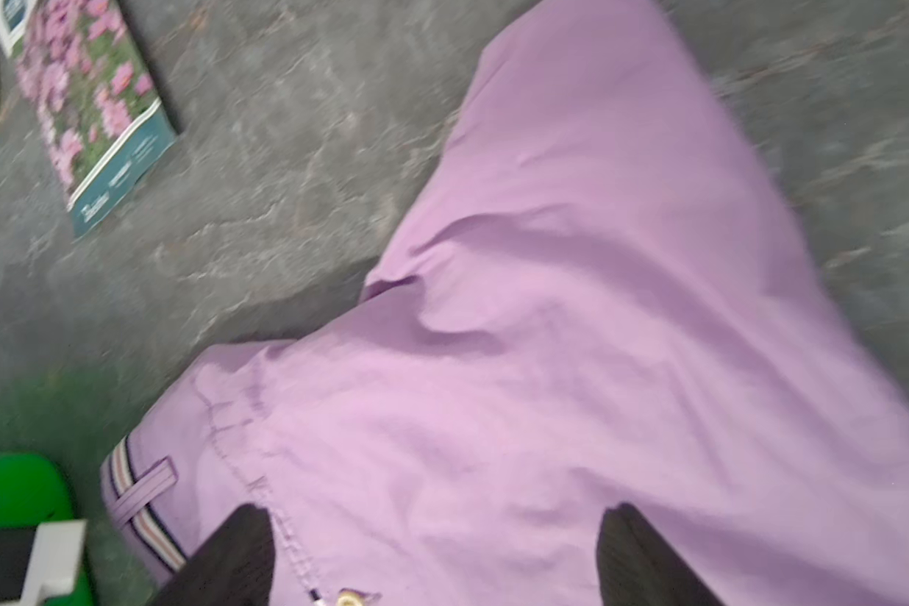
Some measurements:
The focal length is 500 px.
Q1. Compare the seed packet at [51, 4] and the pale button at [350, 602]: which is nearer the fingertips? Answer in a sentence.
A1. The pale button — that one's closer.

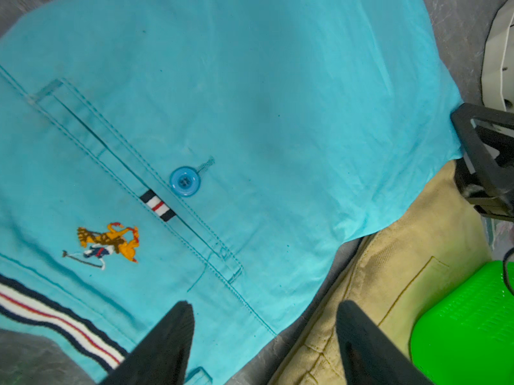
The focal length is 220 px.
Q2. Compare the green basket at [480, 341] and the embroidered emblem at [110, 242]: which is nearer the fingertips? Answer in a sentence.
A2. The embroidered emblem — that one's closer.

